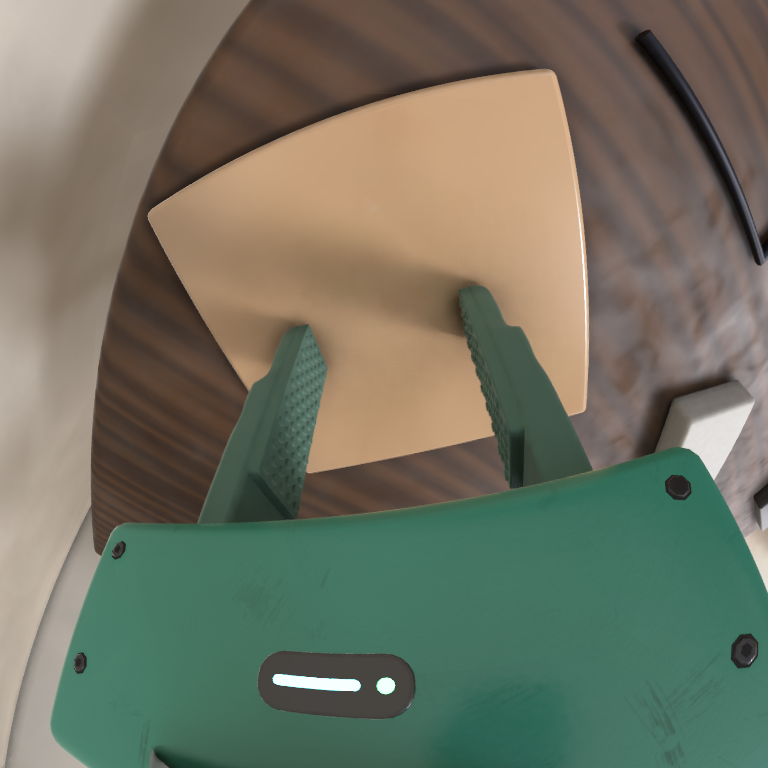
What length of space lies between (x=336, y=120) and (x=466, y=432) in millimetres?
140

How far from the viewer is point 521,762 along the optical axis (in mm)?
20

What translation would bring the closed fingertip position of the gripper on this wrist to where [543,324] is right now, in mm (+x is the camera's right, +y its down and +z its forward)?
(60, 2, -10)

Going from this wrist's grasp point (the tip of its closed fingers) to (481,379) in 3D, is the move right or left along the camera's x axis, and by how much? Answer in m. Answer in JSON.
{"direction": "right", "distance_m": 0.026}

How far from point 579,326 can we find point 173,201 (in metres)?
0.161

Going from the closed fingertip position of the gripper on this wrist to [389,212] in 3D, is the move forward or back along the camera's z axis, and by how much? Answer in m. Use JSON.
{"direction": "back", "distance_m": 0.034}

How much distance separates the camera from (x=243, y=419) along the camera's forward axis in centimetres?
9.7

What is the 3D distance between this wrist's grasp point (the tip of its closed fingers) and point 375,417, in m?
0.046

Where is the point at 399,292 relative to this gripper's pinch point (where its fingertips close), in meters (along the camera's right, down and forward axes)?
(0.004, -0.007, -0.016)

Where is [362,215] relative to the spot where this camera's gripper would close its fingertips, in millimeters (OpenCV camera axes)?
(-9, -29, -33)

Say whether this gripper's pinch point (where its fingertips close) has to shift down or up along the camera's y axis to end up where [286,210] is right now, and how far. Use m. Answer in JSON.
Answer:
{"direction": "up", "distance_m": 0.031}

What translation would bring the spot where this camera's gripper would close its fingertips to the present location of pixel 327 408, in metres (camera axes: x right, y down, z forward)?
(-0.027, 0.036, 0.018)

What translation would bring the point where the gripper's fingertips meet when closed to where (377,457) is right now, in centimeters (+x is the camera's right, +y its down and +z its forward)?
(-0.5, 6.2, 3.8)

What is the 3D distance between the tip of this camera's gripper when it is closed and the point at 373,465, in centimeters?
8.9

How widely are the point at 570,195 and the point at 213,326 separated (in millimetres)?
141

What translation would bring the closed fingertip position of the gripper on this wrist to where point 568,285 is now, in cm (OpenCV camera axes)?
(6.7, -1.1, -2.1)

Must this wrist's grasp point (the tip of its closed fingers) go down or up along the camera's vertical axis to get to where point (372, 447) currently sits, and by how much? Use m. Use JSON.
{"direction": "down", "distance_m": 0.056}

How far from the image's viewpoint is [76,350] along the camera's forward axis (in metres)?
0.553

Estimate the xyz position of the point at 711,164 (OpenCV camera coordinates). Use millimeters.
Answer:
(135, -90, 89)

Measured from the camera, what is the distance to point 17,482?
0.451 m
